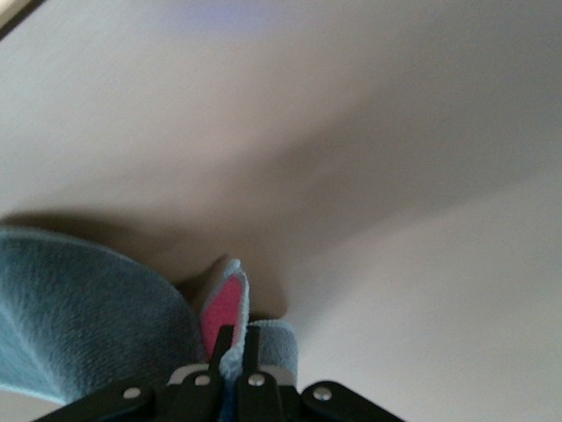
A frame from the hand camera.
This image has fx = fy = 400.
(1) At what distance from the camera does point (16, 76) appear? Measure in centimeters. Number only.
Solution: 15.2
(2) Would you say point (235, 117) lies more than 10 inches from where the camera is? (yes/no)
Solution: no
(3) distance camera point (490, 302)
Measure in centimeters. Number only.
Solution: 24.3
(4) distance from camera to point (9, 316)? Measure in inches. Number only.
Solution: 6.0
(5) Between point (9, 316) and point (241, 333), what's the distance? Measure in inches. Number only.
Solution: 3.6
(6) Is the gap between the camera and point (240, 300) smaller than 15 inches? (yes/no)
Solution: yes
